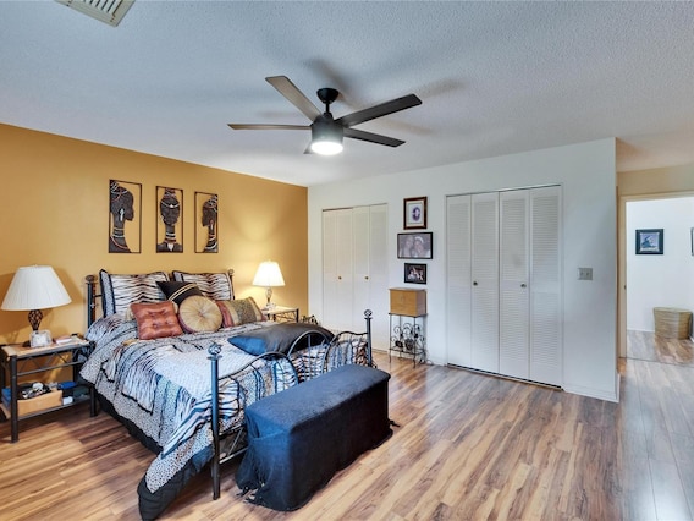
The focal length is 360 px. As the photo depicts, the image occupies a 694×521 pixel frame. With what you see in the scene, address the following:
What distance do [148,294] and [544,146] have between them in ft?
13.5

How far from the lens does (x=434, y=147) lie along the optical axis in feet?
11.7

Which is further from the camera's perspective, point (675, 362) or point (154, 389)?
point (675, 362)

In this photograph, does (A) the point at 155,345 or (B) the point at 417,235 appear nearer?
(A) the point at 155,345

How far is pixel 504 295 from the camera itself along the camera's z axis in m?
3.91

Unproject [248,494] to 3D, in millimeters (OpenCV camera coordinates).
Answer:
(-560, 1338, 2059)

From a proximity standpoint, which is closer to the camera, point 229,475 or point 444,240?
point 229,475

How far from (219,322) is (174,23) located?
7.86 ft

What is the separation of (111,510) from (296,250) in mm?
3881

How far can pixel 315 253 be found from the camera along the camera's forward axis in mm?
5625

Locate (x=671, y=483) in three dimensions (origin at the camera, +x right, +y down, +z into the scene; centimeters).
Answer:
(194, 133, 211)

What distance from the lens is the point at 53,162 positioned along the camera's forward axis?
3181 millimetres

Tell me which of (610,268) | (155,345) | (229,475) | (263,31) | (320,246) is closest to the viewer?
(263,31)

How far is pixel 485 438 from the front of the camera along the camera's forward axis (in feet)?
8.73

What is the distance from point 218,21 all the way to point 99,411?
10.5 ft

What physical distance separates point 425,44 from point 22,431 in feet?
12.7

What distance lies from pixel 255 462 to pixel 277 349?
0.70 metres

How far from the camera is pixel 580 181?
3.39 metres

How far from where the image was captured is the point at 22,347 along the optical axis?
2.84 meters

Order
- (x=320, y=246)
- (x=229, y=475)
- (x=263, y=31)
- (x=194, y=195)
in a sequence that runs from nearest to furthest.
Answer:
(x=263, y=31), (x=229, y=475), (x=194, y=195), (x=320, y=246)

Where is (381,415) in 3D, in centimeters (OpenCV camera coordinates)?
(25, 111, 258)

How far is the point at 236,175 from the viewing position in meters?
4.60

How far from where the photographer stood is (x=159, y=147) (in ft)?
11.6
